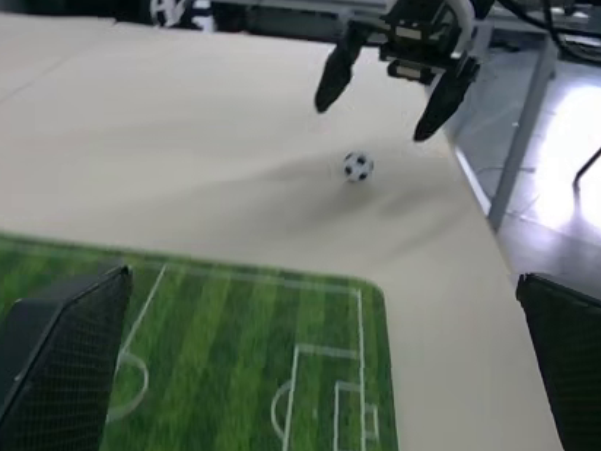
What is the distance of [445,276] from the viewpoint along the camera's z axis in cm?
33.1

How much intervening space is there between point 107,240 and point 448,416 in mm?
212

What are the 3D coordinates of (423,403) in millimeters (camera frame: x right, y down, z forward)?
(52, 76, 243)

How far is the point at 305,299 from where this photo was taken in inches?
11.63

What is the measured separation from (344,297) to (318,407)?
0.262ft

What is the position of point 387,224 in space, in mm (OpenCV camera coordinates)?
(57, -1, 381)

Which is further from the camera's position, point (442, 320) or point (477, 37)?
point (477, 37)

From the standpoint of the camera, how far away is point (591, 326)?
3.15 inches

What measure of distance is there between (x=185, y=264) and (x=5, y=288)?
92 millimetres

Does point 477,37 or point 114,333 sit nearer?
point 114,333

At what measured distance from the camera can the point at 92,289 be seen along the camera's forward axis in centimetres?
8.4

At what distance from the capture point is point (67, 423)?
0.238 ft

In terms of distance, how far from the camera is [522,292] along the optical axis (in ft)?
0.329

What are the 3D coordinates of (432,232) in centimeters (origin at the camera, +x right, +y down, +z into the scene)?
(8.5, 0.5, 37.4)

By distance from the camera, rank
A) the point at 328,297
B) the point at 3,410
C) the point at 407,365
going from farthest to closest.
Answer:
1. the point at 328,297
2. the point at 407,365
3. the point at 3,410

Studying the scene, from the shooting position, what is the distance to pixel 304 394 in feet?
0.782

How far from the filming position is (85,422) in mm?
78

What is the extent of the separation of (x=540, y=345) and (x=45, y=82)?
600 mm

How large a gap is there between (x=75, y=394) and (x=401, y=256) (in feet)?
0.942

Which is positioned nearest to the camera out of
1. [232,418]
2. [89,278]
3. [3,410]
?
[3,410]

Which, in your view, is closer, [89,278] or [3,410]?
[3,410]

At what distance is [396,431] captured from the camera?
227mm
